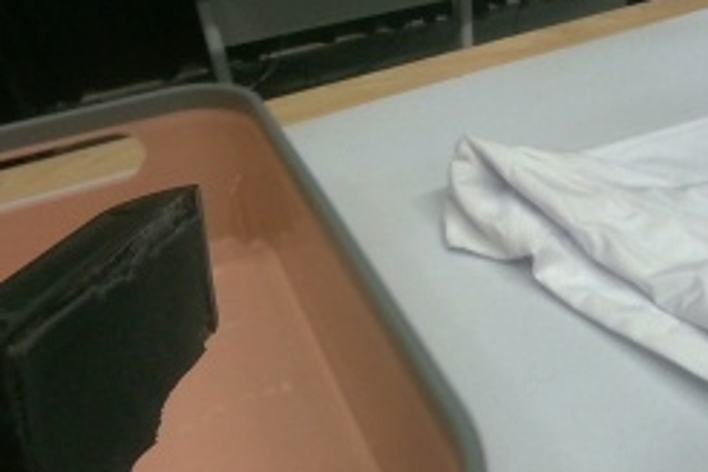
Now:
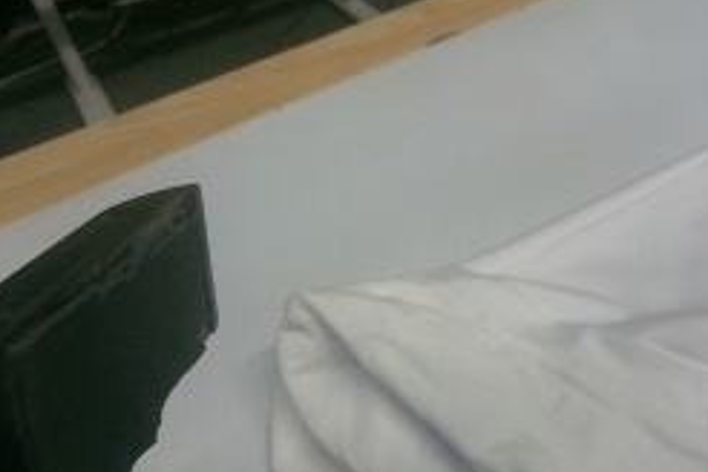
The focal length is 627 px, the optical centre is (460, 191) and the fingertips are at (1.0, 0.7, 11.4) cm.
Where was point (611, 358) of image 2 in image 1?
[668, 199]
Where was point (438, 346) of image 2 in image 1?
[553, 181]
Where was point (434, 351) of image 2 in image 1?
[550, 183]
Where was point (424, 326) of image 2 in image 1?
[546, 167]
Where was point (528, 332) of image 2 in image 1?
[612, 183]
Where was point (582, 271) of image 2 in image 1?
[650, 162]
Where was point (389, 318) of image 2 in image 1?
[524, 157]
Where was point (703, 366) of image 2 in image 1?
out of view
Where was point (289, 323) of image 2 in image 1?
[458, 156]
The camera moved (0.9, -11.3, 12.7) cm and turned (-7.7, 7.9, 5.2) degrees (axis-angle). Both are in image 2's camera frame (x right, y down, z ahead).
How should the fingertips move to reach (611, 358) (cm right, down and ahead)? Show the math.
Match in image 1: (668, 199)
Lens distortion: small
With the camera's turn undone = (668, 199) rotated by (7.7, -7.9, -5.2) degrees = (573, 101)
Disparity in y = 101 - 358 = -257 px
Pixels from centre = 101 - 191 = -90 px
Depth = (focal length * move down - pixels from centre * move ahead) / disparity = (627 * (-11.3) - (-90) * 12.7) / (-257) = (-7085.1 - (-1143)) / (-257) = -5942.1 / (-257) = 23.1 cm
Right of the camera = (x - centre x) * depth / focal length = (611 - 460) * 23.1 / 627 = 5.6 cm
Down from the camera = (y - centre y) * depth / focal length = (358 - 191) * 23.1 / 627 = 6.2 cm
Offset = (right, down, depth) - fingertips = (5.6, 6.2, 23.1) - (1.0, 0.7, 11.4) = (4.6, 5.5, 11.7) cm
If I closed now, would that point be between the fingertips? no
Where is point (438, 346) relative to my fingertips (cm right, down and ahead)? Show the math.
Match in image 1: (553, 181)
Lens distortion: small
With the camera's turn undone = (553, 181) rotated by (7.7, -7.9, -5.2) degrees = (461, 92)
Disparity in y = 92 - 346 = -254 px
Pixels from centre = 92 - 191 = -99 px
Depth = (focal length * move down - pixels from centre * move ahead) / disparity = (627 * (-11.3) - (-99) * 12.7) / (-254) = (-7085.1 - (-1257.3)) / (-254) = -5827.8 / (-254) = 22.9 cm
Right of the camera = (x - centre x) * depth / focal length = (438 - 460) * 22.9 / 627 = -0.8 cm
Down from the camera = (y - centre y) * depth / focal length = (346 - 191) * 22.9 / 627 = 5.7 cm
Offset = (right, down, depth) - fingertips = (-0.8, 5.7, 22.9) - (1.0, 0.7, 11.4) = (-1.8, 5.0, 11.5) cm
If I closed now, would that point be between the fingertips? no
